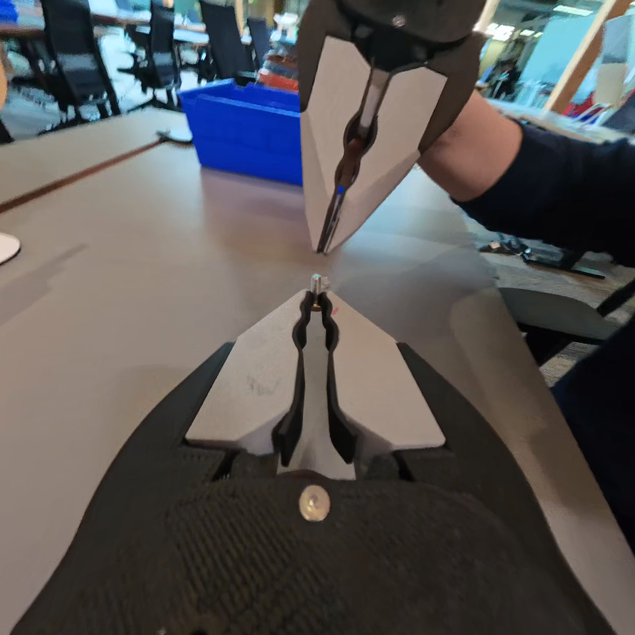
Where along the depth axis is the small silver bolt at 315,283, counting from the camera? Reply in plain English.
Approximately 139 millimetres.

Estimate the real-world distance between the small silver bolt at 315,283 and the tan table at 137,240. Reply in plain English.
roughly 265 millimetres

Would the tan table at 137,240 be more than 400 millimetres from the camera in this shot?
No

